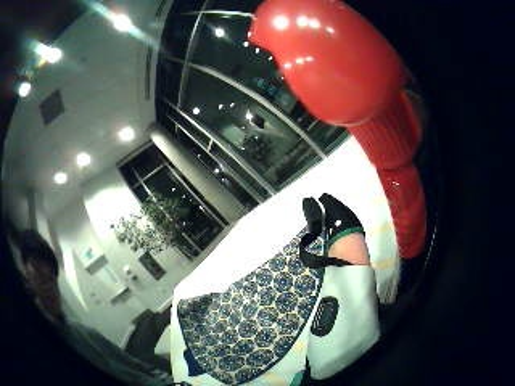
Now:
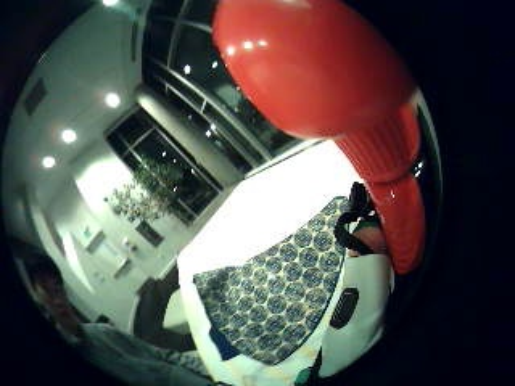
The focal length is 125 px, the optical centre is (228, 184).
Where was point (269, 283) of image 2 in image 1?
[243, 308]
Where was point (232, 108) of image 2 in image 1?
[237, 147]
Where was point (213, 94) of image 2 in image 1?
[218, 134]
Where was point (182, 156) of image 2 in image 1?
[191, 193]
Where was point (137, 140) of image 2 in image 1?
[148, 174]
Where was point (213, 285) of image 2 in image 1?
[193, 307]
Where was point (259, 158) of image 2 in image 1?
[264, 193]
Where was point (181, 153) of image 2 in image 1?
[189, 190]
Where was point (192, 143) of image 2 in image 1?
[200, 181]
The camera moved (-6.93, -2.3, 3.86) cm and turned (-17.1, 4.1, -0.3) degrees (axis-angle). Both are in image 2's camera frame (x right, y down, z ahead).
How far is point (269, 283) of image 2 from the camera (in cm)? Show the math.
Same point in image 1: (243, 308)
Lens distortion: too large to triangulate
Depth ≈ 20.4 cm
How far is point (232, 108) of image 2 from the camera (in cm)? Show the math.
Same point in image 1: (237, 147)
Lens distortion: too large to triangulate
Depth ≈ 216.4 cm
